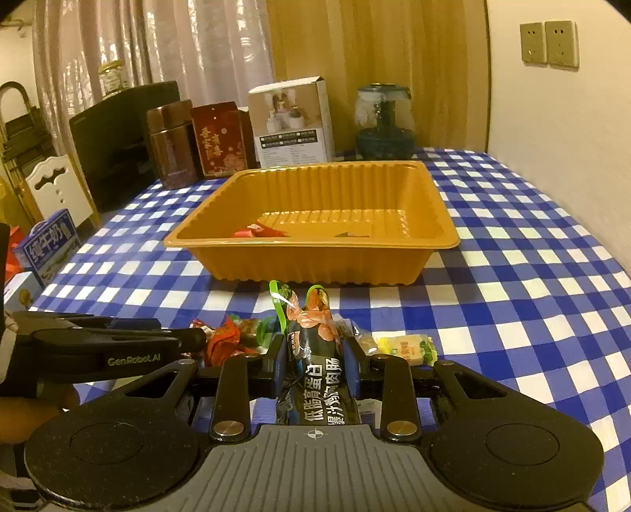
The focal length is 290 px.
Q1. Next, the distance between point (120, 360) and point (252, 78). (Unit: meters) Answer in JSON.
A1. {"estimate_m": 1.512}

Q2. Verify: point (217, 260) has smaller depth from the camera than point (252, 78). Answer in JSON.
A2. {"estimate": true}

Q3. What's the distance between point (445, 337) and point (188, 186), in meters? Answer in JSON.
A3. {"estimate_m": 0.587}

Q4. Q: distance between point (392, 314) and point (560, 327), in meters? Answer in JSON.
A4. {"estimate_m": 0.164}

